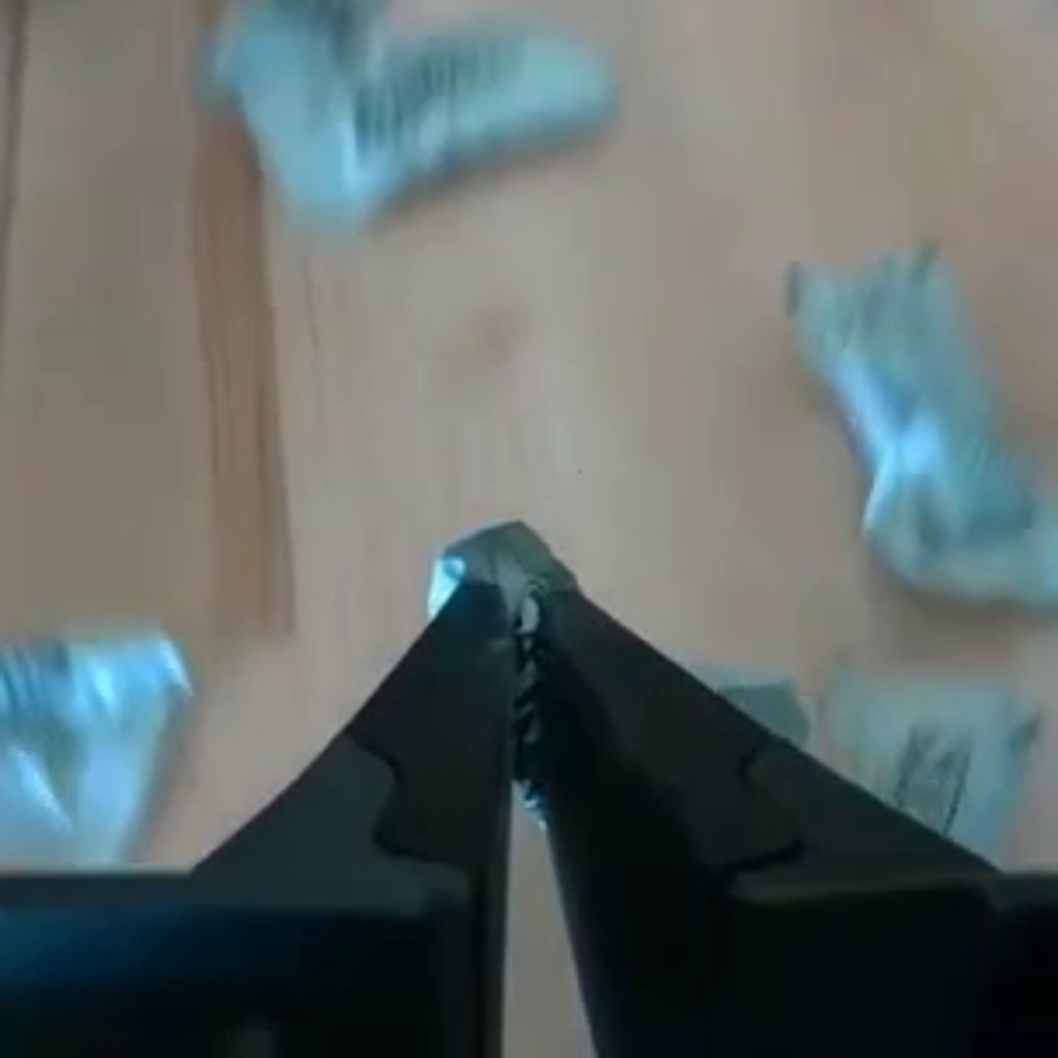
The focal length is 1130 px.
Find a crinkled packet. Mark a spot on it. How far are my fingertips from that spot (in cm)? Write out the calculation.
Where the fingertips would meet: pixel (525, 639), depth: about 11.0 cm
Crinkled packet: pixel (972, 530), depth: about 14.3 cm
Forward = object depth - fingertip depth = 14.3 - 11.0 = 3.3 cm
Right of the fingertips: about 6.0 cm
Down from the fingertips: about -0.8 cm
Total distance = sqrt(forward^2 + right^2 + down^2) = sqrt(3.3^2 + 6.0^2 + (-0.8)^2) = 6.9 cm
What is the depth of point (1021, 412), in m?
0.160
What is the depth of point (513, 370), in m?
0.169
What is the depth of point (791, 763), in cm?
7.1
